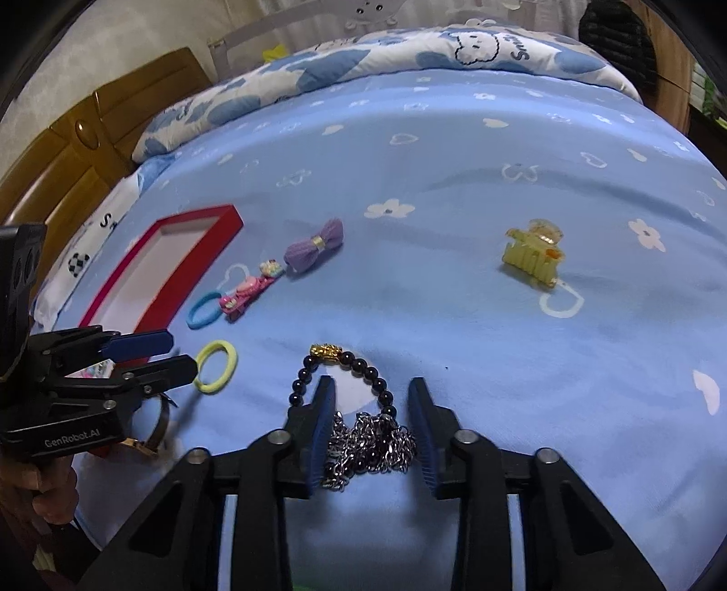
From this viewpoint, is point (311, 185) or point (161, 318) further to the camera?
point (311, 185)

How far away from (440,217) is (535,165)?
0.140 meters

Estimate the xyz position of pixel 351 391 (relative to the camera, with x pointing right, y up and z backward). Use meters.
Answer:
(-0.009, -0.041, -0.141)

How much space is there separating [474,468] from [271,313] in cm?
16.1

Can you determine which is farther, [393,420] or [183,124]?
[183,124]

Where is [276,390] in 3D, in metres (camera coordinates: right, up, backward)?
(-0.053, -0.045, -0.151)

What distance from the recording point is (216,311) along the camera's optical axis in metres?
0.197

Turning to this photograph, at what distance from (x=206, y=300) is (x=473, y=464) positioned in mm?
228

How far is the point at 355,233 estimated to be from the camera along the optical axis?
214 millimetres

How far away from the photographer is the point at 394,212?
21.9cm

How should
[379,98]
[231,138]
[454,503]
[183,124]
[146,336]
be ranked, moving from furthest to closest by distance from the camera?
1. [183,124]
2. [231,138]
3. [379,98]
4. [146,336]
5. [454,503]

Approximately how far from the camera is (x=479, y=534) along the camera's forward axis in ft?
0.140

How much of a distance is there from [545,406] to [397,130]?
1.175 ft

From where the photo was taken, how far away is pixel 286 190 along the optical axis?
0.936 feet

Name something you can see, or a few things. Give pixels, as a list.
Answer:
- wooden headboard (68, 150)
- black bead bracelet (364, 366)
- silver chain (370, 443)
- folded cloud-print quilt (364, 59)

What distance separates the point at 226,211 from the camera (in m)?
0.246

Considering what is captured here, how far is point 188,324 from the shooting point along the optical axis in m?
0.195

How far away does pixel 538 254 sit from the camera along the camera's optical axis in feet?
0.468
